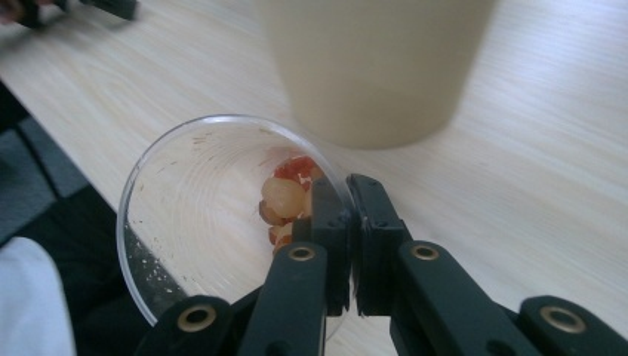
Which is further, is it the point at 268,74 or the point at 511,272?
the point at 268,74

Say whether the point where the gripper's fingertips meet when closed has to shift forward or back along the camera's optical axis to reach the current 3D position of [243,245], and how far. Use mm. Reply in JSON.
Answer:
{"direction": "forward", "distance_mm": 61}

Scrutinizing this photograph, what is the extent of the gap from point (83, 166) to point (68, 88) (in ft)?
0.382

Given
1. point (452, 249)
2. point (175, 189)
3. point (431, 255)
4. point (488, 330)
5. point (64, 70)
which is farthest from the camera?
point (64, 70)

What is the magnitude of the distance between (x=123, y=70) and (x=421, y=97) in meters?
0.290

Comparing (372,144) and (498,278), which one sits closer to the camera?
(498,278)

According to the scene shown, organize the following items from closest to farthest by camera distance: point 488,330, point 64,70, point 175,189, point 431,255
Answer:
point 488,330 → point 431,255 → point 175,189 → point 64,70

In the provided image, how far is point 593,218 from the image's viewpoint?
0.577 feet

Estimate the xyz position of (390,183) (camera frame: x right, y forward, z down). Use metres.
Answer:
(0.049, 0.204, 0.003)

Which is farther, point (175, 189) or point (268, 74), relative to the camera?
point (268, 74)

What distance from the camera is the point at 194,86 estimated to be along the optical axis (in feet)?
0.945

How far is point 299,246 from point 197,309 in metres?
0.025

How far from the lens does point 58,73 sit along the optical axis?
331 mm

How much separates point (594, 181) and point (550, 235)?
1.87 inches

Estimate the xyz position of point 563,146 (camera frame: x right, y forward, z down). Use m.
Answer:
(0.159, 0.202, -0.021)

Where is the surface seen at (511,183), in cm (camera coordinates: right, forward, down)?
(12.0, 19.3, 0.3)

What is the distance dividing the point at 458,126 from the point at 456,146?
0.017 metres

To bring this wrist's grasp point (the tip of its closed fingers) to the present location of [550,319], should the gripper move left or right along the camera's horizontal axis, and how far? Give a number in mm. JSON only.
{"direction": "right", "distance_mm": 32}

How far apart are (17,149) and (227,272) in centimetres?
160.2

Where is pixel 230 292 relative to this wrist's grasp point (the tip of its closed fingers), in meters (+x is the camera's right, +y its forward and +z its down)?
(-0.051, 0.052, 0.050)

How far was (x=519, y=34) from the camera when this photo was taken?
262 mm

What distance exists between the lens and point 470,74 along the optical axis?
0.244 metres

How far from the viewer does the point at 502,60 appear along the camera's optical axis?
24.8 cm

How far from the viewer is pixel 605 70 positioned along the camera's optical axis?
0.755 ft

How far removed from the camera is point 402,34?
0.489ft

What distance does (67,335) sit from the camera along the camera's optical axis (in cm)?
26.3

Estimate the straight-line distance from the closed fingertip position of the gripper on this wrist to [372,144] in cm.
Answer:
11.2
